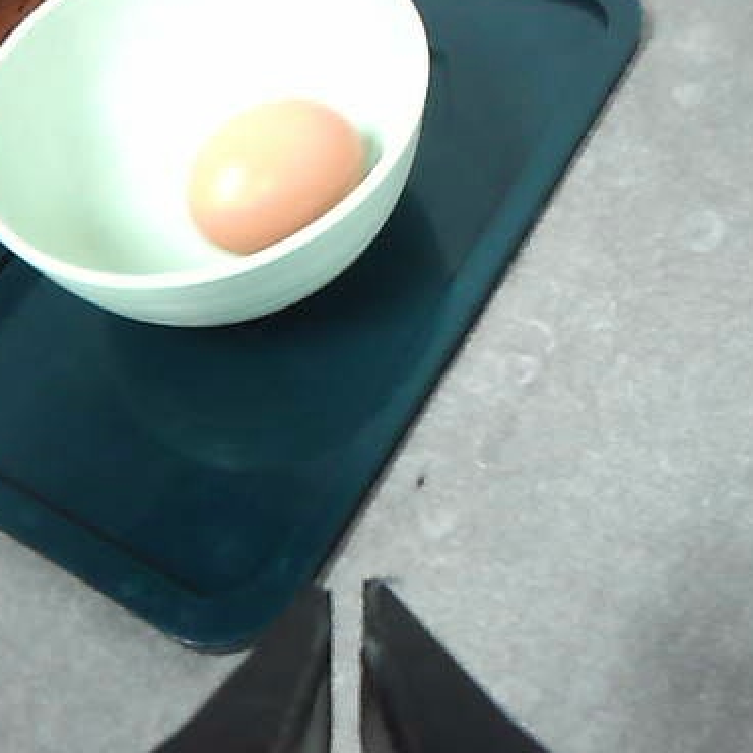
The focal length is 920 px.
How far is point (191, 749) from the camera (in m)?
0.082
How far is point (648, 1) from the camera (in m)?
0.329
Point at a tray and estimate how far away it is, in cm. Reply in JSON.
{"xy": [189, 467], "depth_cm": 26.8}
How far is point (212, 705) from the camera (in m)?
0.090
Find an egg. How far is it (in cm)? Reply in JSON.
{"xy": [283, 161], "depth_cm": 26.1}
